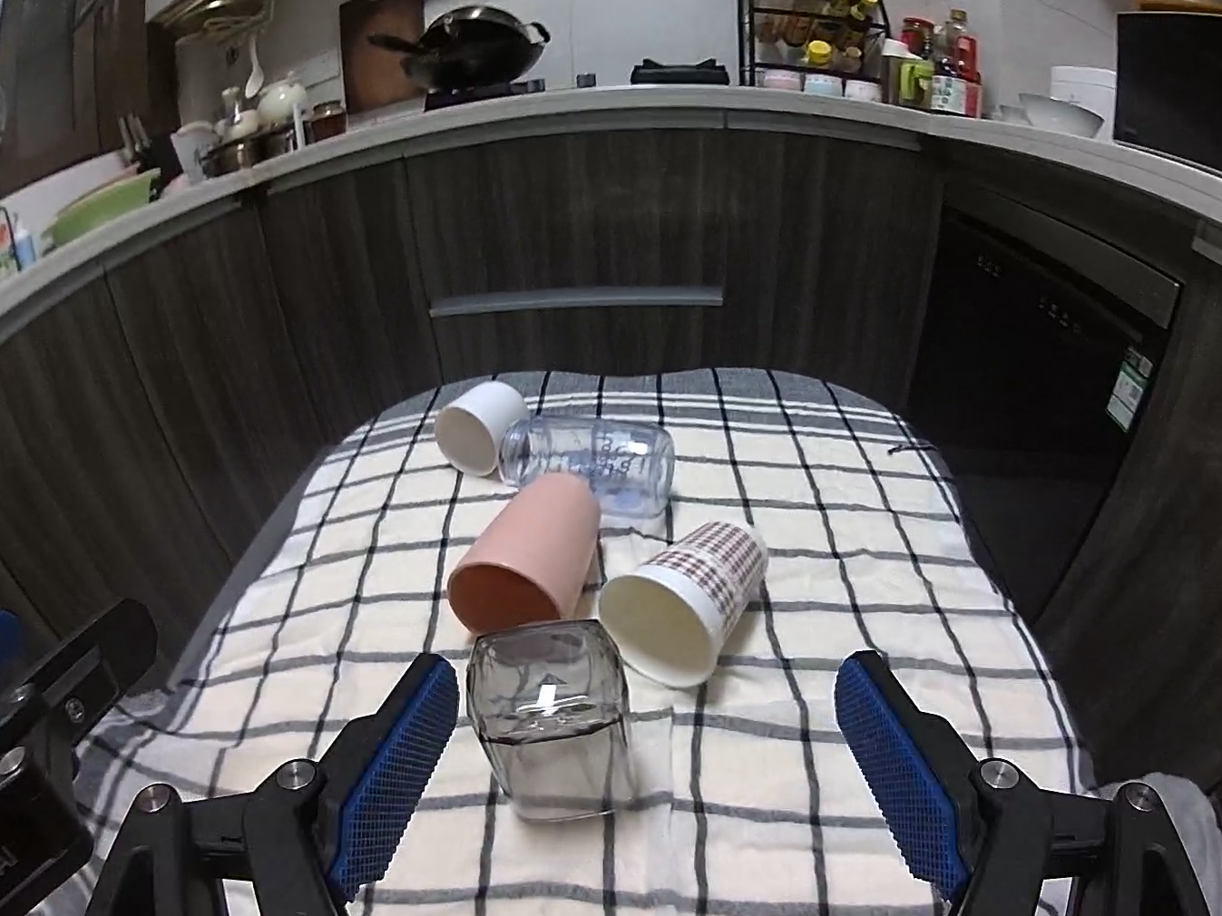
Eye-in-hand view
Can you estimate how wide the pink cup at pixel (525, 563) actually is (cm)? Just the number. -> 7.0
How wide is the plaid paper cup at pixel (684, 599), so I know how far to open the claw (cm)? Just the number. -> 6.5
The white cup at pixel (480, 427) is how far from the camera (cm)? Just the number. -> 44.3
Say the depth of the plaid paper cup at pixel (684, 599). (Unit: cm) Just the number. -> 27.4
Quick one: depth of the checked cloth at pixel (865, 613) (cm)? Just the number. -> 34.7
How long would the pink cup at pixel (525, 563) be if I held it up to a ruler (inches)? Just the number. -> 4.8
